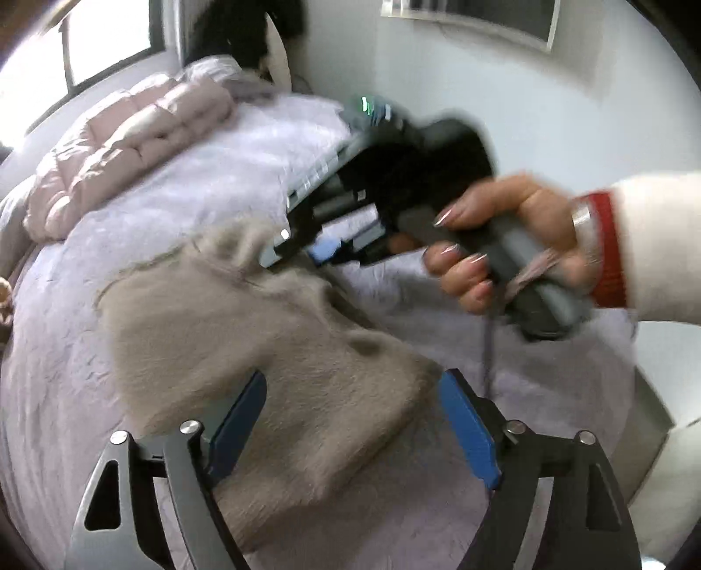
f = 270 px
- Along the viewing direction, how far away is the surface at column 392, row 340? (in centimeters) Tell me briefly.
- Approximately 19.8 centimetres.
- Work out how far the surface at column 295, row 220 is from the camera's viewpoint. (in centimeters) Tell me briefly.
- Looks like 17.4 centimetres.
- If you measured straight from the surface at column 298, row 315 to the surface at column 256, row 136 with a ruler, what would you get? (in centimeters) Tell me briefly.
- Just about 37.4 centimetres.
